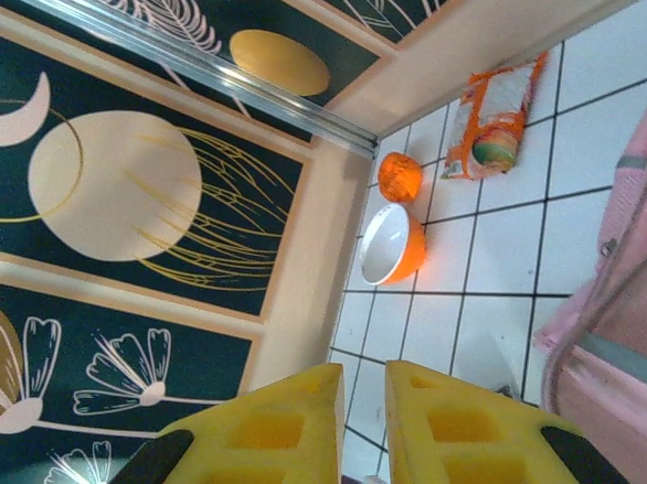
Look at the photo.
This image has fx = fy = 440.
[request] Is the tool tip left of the bag at pixel 616,330? Format: JSON
[reply] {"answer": true}
[request] Estimate how much forward motion is left before the fingertips draw level with the bag at pixel 616,330. Report lengths in centimetres. Format: JSON
[reply] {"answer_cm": 13.8}
